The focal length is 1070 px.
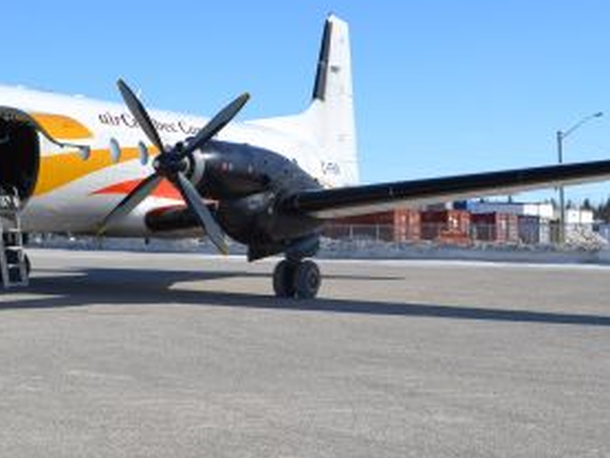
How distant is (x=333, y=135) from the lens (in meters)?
28.7

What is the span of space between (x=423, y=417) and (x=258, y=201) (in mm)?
12184

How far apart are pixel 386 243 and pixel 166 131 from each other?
3161 cm

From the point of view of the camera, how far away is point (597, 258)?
41.3 meters

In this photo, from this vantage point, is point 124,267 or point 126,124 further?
point 124,267

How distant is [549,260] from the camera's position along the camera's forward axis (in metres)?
41.9

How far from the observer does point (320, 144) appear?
2822cm

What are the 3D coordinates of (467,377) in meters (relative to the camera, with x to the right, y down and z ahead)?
(1.47, 1.33, 9.66)

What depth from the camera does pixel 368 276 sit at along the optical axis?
93.7 feet

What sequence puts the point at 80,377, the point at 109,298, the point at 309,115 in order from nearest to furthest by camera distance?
1. the point at 80,377
2. the point at 109,298
3. the point at 309,115

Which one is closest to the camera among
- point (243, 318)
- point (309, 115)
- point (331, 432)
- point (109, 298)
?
point (331, 432)

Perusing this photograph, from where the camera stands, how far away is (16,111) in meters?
17.5

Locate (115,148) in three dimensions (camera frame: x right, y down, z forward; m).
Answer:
(-3.46, -1.47, 19.43)

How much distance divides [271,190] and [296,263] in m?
1.42

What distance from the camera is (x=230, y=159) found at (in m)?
19.2

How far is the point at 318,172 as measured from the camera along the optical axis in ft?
84.6

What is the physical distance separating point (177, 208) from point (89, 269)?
10.3 m

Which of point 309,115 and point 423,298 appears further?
point 309,115

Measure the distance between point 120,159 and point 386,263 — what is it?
820 inches

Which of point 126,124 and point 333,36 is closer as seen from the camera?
point 126,124

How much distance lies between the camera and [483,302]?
63.9 ft

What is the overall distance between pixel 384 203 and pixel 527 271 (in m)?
15.2

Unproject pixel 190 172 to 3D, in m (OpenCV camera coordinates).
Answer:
(-2.01, -0.99, 18.68)
